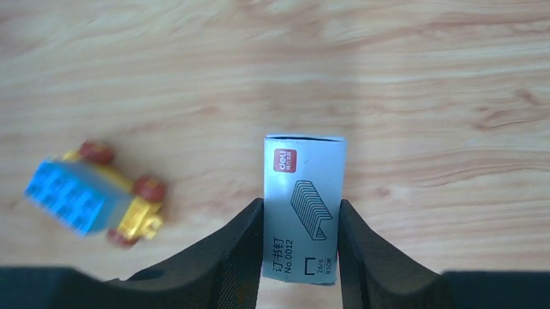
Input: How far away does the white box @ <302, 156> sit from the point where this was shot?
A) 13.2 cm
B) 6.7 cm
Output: A) 13.2 cm
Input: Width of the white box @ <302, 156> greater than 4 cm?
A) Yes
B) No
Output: B) No
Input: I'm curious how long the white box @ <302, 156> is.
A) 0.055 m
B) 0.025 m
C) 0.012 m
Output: A) 0.055 m
